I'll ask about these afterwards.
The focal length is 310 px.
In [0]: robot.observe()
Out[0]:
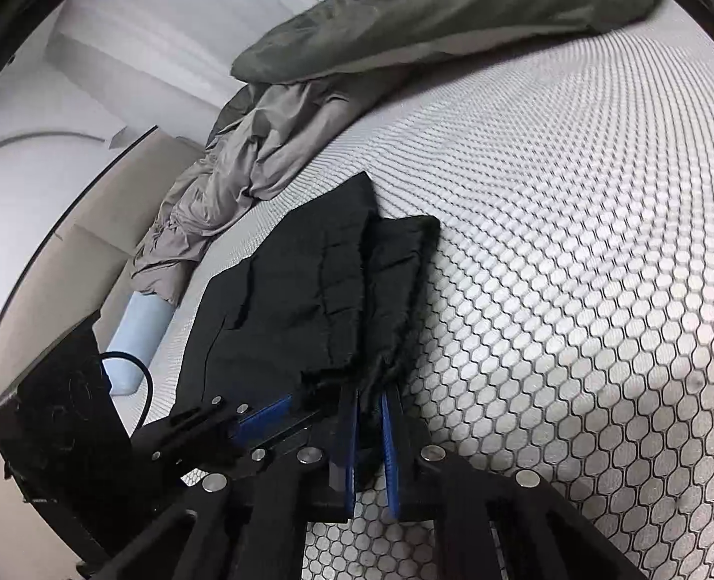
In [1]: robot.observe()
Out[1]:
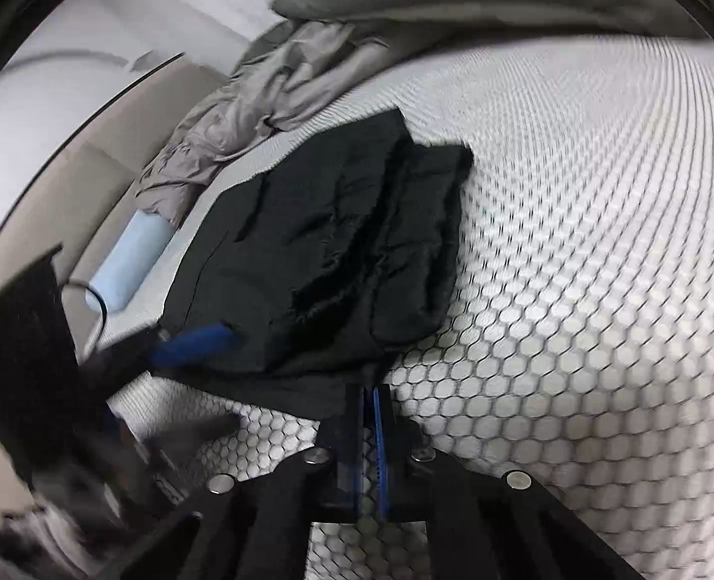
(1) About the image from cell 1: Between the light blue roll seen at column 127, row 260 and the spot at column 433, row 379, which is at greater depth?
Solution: light blue roll seen at column 127, row 260
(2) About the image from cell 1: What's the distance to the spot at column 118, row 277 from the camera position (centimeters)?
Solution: 68
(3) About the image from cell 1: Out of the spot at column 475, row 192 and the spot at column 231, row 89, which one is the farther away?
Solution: spot at column 231, row 89
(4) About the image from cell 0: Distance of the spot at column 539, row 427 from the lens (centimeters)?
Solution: 10
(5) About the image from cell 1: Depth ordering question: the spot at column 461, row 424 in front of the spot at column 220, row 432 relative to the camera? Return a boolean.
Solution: true
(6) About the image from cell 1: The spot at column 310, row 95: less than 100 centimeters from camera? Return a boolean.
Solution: true
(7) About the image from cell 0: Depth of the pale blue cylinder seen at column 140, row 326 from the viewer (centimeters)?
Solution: 79
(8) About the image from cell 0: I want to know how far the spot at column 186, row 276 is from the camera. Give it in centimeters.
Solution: 95
